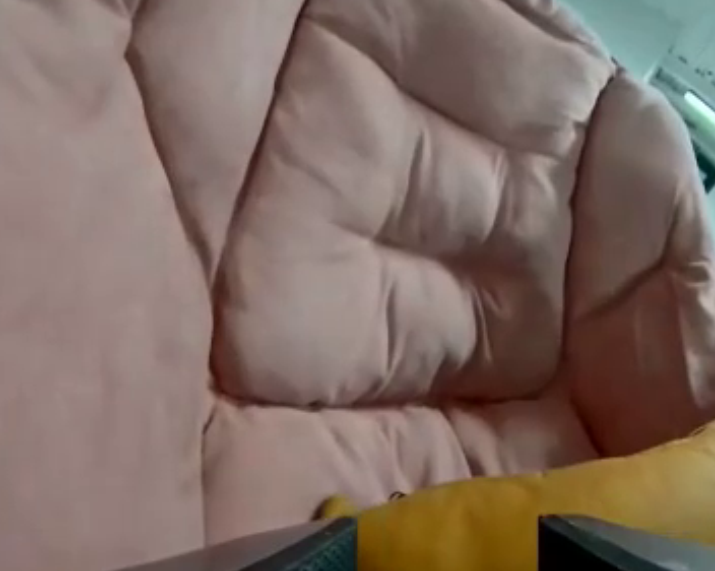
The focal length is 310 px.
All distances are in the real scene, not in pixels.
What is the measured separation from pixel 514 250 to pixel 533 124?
0.143 metres

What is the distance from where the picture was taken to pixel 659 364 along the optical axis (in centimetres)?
20.2

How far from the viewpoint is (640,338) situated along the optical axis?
23.1 cm

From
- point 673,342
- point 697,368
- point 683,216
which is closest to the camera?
point 697,368

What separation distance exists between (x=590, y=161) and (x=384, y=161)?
0.272 metres

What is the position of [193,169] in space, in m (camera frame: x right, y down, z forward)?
(-0.095, -0.068, 0.181)

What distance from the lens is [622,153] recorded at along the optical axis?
0.295m

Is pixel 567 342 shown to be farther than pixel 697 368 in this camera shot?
Yes

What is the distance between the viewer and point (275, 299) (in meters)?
0.219

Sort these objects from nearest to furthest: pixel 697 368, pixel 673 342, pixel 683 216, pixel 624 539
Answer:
pixel 624 539, pixel 697 368, pixel 673 342, pixel 683 216

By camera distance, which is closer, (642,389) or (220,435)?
(220,435)

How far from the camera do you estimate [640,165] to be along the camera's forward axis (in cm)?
27.8

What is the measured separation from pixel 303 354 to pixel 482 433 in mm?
189

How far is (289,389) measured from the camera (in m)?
0.218

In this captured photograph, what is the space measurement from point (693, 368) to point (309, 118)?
396 millimetres

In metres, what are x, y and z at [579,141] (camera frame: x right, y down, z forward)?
(0.256, -0.198, 0.319)

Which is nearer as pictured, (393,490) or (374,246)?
(393,490)

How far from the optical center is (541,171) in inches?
11.94

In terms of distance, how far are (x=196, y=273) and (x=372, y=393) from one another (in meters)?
0.157

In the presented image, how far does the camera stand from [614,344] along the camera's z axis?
0.834 feet

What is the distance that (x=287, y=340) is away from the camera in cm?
21.7

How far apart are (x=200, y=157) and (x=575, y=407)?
408mm

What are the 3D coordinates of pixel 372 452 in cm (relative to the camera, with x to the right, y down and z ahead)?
(0.7, 12.9, 22.1)
